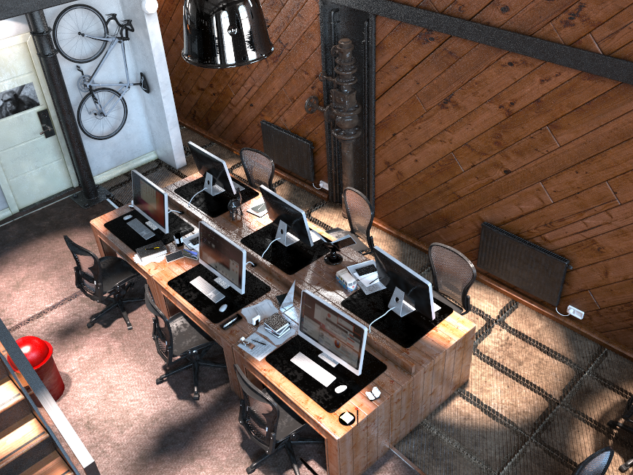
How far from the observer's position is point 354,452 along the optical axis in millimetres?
5213

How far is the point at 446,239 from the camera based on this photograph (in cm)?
757

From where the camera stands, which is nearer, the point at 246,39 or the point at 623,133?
the point at 246,39

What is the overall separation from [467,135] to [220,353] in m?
3.40

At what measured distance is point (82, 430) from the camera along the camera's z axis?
19.8 ft

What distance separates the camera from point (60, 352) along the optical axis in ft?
22.5

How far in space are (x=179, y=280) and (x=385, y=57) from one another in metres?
3.21

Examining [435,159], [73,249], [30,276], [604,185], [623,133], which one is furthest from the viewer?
[30,276]

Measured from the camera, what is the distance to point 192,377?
6.46 metres

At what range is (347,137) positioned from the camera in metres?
7.69

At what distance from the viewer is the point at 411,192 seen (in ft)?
25.1

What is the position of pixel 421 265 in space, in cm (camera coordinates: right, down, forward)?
(125, 33, 768)

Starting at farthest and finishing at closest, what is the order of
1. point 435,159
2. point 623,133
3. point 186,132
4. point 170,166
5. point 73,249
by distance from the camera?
point 186,132, point 170,166, point 435,159, point 73,249, point 623,133

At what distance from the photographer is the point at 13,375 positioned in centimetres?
496

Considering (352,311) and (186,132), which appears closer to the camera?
(352,311)

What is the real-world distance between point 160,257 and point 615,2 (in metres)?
4.84

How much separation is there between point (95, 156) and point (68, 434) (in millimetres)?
5844

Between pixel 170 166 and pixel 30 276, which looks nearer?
pixel 30 276

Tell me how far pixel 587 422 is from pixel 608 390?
0.46 metres

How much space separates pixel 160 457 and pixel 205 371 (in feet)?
3.29

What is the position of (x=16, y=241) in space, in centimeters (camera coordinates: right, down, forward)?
(-386, 6, 846)

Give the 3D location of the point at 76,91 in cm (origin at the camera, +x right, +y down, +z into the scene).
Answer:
(-320, -195, 875)

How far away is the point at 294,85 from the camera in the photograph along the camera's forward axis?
27.3 feet
